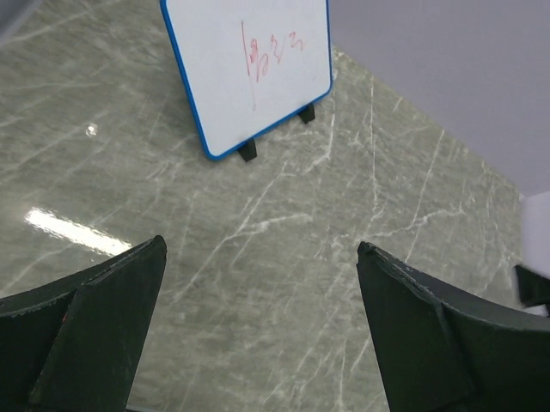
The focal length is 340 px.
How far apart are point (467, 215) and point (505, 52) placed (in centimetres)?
34.8

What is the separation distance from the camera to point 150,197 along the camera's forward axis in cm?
43.9

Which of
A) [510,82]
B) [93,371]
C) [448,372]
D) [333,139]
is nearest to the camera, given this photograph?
[448,372]

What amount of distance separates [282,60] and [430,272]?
1.610 feet

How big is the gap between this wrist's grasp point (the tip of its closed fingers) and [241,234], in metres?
0.342

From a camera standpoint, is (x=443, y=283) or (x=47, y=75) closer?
(x=443, y=283)

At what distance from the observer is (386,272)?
0.111 metres

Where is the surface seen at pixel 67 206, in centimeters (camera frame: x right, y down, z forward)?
(-24.1, -0.2, 38.9)

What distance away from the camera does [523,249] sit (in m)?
0.874

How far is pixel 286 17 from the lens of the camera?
485 mm

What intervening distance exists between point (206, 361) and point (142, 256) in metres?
0.345

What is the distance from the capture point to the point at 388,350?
0.112m

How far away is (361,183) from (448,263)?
268mm

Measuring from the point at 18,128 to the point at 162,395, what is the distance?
0.352 meters

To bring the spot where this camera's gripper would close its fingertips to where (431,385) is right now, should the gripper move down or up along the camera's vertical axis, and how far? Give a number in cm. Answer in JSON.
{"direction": "down", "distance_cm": 2.7}

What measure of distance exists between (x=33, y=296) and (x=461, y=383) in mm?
100

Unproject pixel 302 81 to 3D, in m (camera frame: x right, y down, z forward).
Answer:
(0.047, -0.209, 0.556)

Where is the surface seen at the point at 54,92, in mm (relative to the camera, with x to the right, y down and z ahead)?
(-273, -144, 414)

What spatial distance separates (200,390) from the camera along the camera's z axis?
0.407 meters

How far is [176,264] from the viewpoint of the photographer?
17.04 inches

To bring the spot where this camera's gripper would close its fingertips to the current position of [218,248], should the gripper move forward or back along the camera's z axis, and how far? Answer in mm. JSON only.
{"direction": "forward", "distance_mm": 316}

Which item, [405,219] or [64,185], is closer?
[64,185]

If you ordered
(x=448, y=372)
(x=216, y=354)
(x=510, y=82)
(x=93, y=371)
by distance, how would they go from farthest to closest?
1. (x=510, y=82)
2. (x=216, y=354)
3. (x=93, y=371)
4. (x=448, y=372)

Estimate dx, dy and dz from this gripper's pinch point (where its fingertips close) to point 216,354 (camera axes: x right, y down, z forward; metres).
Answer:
(-0.067, 0.169, 0.278)

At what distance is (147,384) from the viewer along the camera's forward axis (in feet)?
1.251

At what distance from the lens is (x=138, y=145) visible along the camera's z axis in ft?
1.473

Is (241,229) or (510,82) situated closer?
(241,229)
